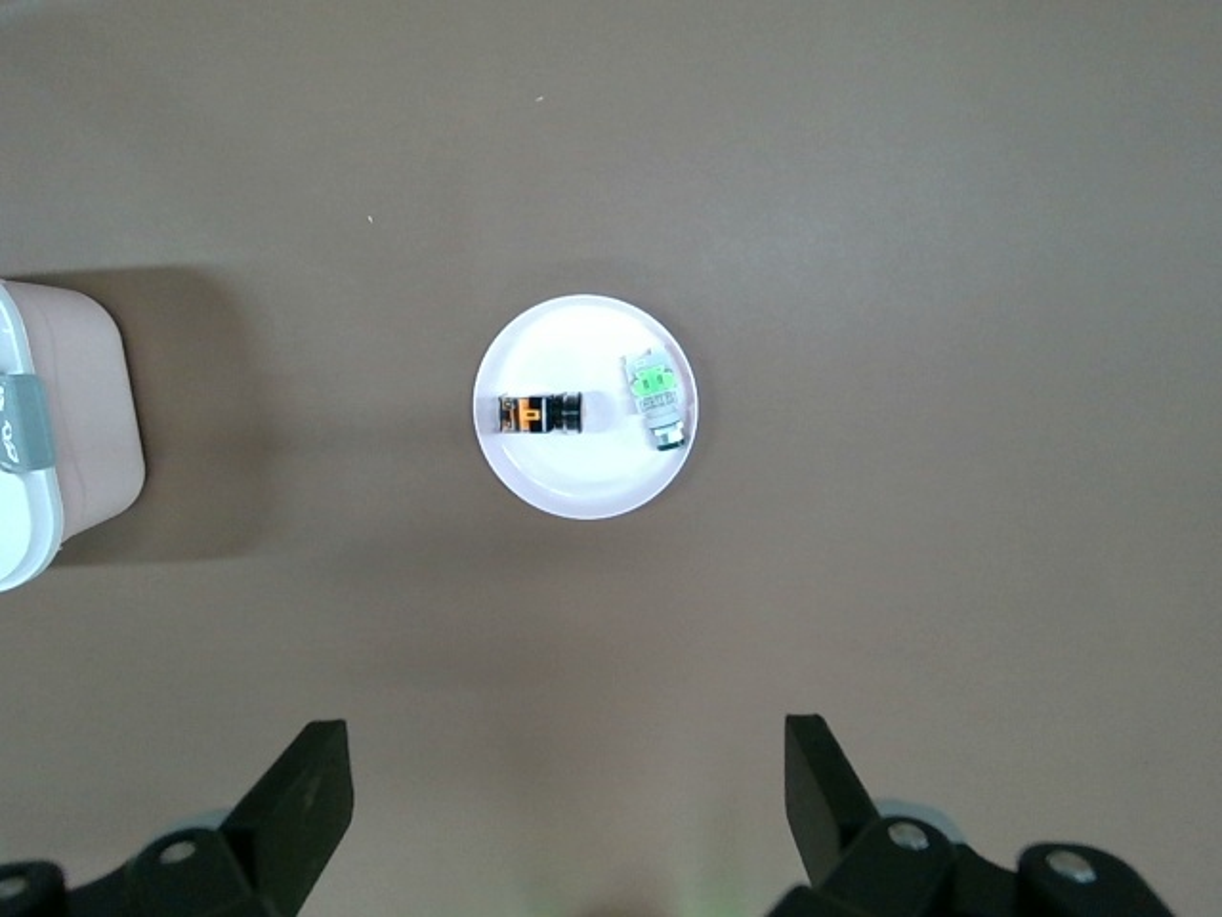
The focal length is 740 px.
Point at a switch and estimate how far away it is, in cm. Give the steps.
Position in the image: (541, 415)
Edge pixels: (497, 413), (581, 413)
Size in the image = 581 − 497 = 84 px
Real size ≈ 7.2 cm
Distance from the camera = focal length × real size ÷ size in the image = 740 × 7.2 ÷ 84 = 63.4 cm
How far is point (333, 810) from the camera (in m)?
0.141
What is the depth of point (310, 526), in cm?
65.6
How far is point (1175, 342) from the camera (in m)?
0.591
